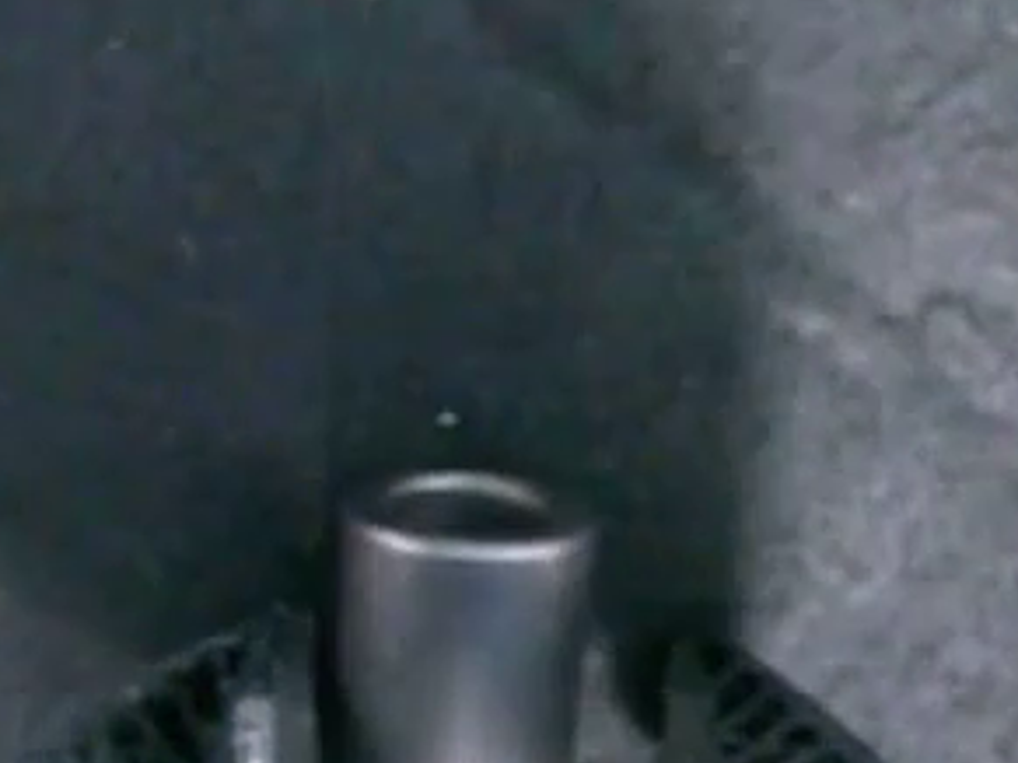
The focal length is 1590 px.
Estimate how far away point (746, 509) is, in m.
0.129
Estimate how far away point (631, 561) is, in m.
0.131
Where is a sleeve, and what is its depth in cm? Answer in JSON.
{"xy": [463, 729], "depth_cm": 11.1}
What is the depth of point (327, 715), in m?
0.118
